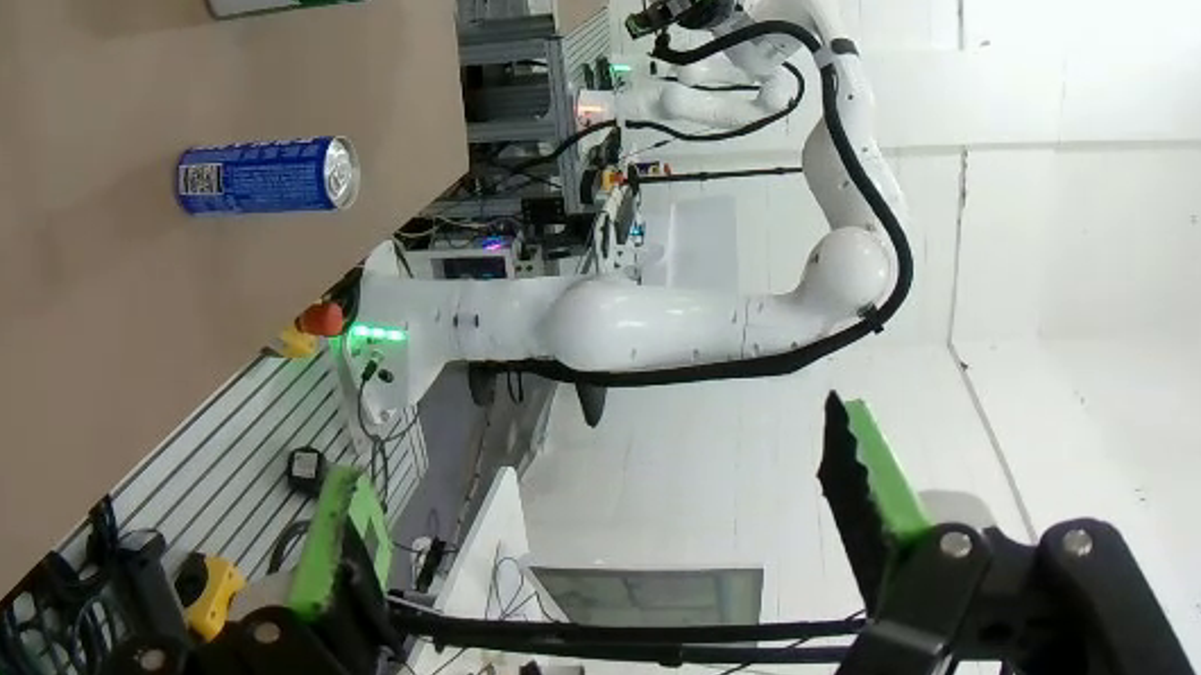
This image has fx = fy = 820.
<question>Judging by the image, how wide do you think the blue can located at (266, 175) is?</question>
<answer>4.8 cm</answer>
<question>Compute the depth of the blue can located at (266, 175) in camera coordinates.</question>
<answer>54.9 cm</answer>
